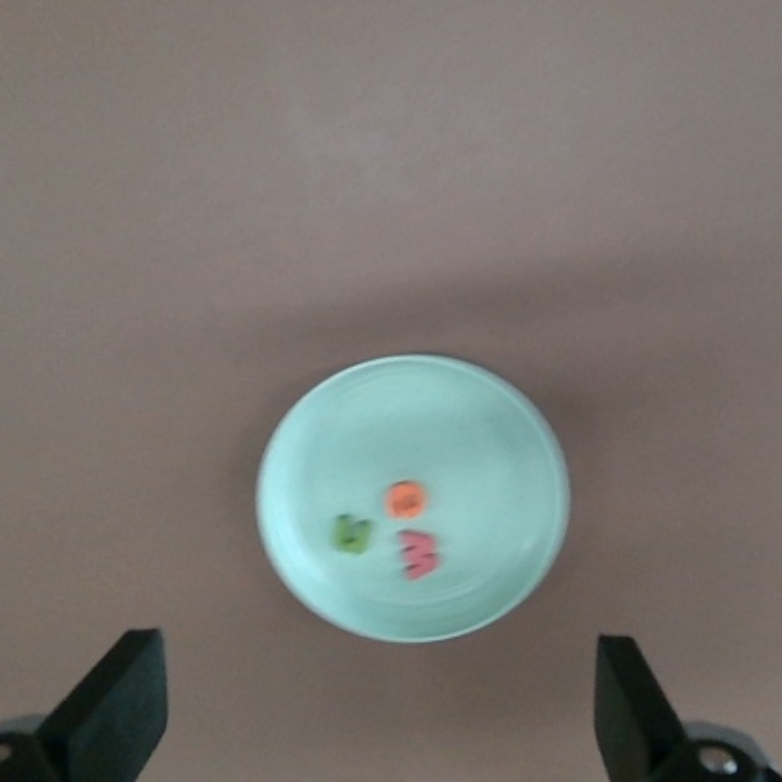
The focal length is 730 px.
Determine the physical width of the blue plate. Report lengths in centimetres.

20.1 centimetres

